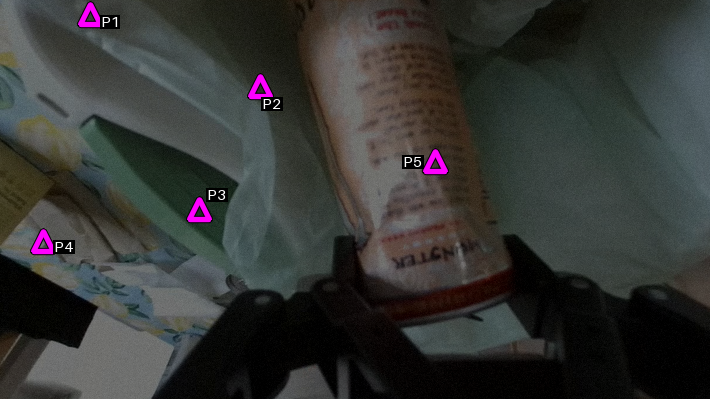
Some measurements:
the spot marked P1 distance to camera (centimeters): 11.5
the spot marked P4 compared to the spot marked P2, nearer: spot marked P2
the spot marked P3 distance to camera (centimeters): 15.3
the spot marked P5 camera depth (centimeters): 13.8
